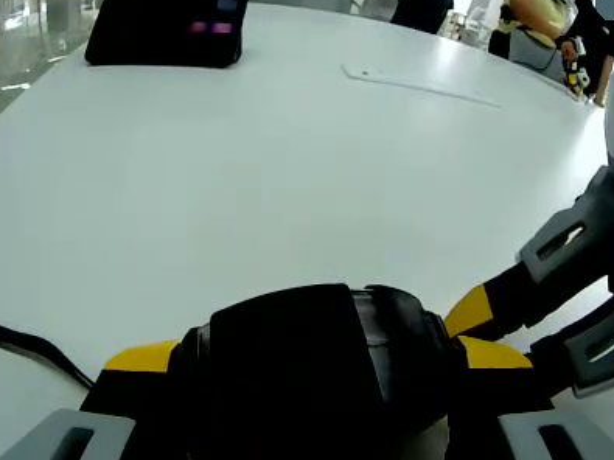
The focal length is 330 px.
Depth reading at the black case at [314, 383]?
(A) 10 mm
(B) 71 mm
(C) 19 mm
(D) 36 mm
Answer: B
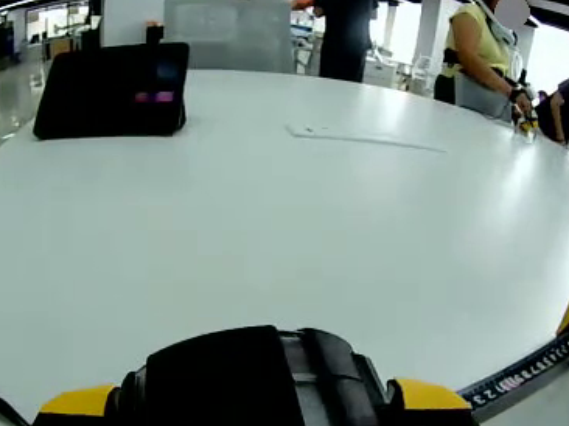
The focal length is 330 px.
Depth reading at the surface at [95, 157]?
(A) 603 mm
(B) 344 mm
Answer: B
